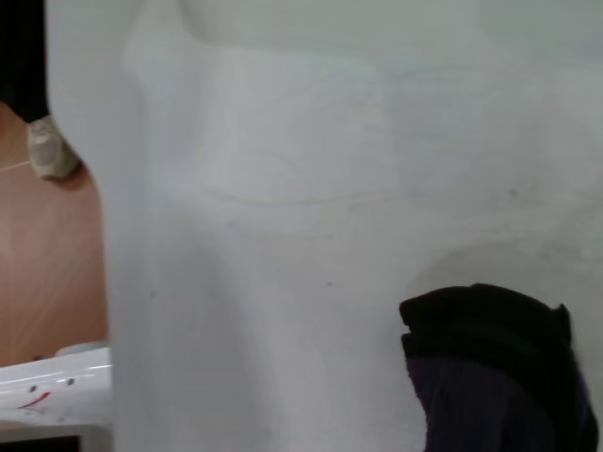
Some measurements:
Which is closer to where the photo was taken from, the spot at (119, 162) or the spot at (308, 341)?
The spot at (308, 341) is nearer the lens.
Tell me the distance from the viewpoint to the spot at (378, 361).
Its depth is about 29.4 cm.
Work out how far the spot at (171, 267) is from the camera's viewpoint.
Close to 33.7 cm.
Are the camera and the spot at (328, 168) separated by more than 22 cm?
Yes.
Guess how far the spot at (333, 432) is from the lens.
Somewhere near 29.4 cm.
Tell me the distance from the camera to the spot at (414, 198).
30.4 cm.
